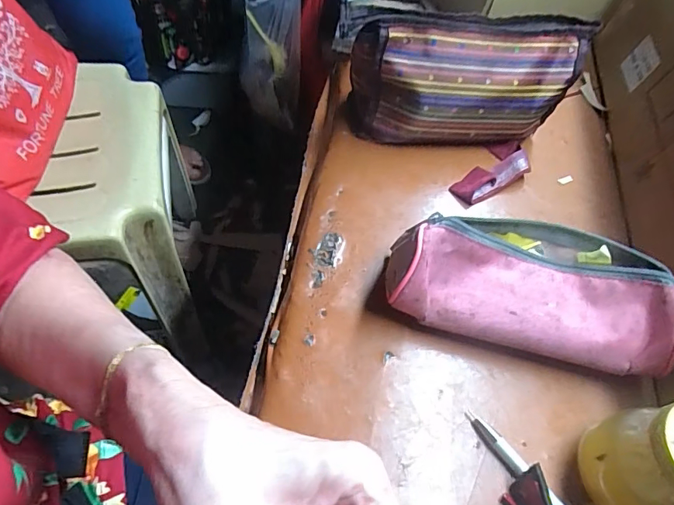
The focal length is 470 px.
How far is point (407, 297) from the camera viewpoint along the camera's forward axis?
0.335 meters

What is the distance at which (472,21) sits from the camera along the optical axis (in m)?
0.409

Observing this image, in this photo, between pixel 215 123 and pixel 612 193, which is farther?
pixel 215 123

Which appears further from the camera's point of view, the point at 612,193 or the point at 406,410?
the point at 612,193

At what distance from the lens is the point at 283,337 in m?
0.358

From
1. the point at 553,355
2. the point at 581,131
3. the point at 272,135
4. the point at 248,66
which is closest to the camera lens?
the point at 553,355

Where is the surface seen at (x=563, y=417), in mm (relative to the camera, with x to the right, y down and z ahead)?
(167, 121, 338)

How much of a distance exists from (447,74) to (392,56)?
0.053 meters

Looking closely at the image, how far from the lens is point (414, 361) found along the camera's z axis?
1.151 ft

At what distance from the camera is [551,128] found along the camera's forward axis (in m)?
0.507

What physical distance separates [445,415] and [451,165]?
0.253 m

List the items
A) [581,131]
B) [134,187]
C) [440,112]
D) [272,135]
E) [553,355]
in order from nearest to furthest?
[553,355] < [440,112] < [581,131] < [134,187] < [272,135]

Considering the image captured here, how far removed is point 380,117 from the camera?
0.456 meters

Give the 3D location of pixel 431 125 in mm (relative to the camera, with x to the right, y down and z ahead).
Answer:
(92, -122, 454)

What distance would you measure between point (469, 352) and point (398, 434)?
88mm

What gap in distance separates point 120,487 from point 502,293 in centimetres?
35.0

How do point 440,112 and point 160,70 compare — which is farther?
point 160,70

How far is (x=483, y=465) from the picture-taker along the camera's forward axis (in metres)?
0.313

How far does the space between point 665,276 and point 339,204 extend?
10.21 inches

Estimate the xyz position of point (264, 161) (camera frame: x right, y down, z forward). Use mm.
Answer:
(-185, -231, 1201)

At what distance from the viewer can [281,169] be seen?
1.183 meters

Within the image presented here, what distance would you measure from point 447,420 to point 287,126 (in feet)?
2.917

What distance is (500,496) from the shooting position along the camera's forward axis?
11.99 inches
